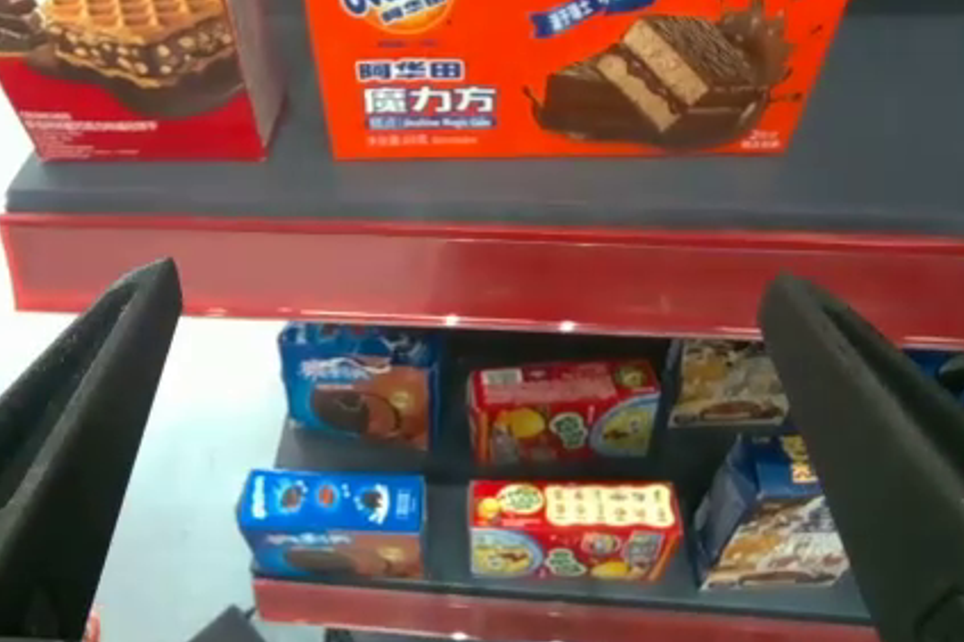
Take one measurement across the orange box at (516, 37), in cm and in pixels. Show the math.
Real size ≈ 15.5 cm
Endpoints: (313, 37), (830, 37)
Size in the image = 830 - 313 = 517 px
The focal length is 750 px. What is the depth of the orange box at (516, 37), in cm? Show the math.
Depth = focal length · real size / size in the image = 750 · 15.5 / 517 = 22.5 cm
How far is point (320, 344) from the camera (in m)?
0.55
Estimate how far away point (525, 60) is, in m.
0.23
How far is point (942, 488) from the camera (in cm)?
8.3
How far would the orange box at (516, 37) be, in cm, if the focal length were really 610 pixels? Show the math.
Depth = focal length · real size / size in the image = 610 · 15.5 / 517 = 18.3 cm
